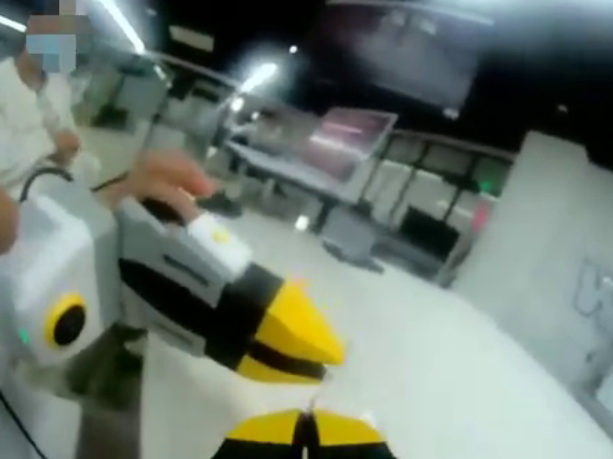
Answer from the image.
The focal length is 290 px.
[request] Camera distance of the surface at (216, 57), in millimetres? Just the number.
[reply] 3771
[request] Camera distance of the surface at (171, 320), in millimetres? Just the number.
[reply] 114
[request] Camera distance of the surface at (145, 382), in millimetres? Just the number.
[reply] 135
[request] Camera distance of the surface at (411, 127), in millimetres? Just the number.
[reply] 4376
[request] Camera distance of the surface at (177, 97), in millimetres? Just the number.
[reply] 3360
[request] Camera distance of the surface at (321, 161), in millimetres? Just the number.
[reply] 834
